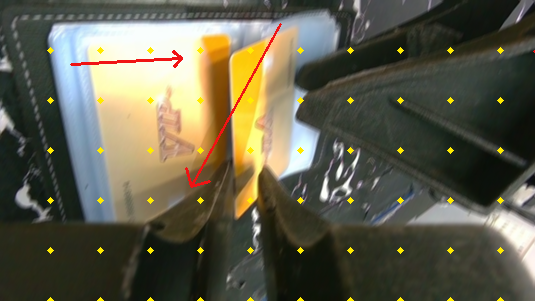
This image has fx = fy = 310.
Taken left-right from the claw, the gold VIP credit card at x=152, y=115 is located 3.5 centimeters to the left.
